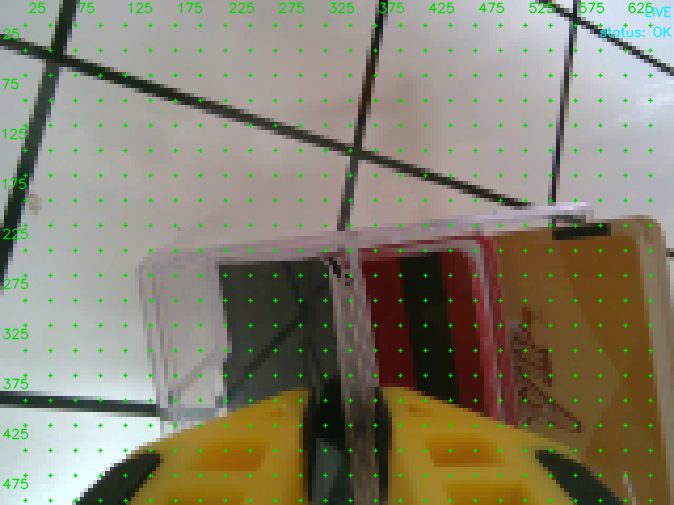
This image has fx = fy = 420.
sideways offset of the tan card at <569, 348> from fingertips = Right by 61mm
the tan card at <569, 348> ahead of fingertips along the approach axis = 22mm
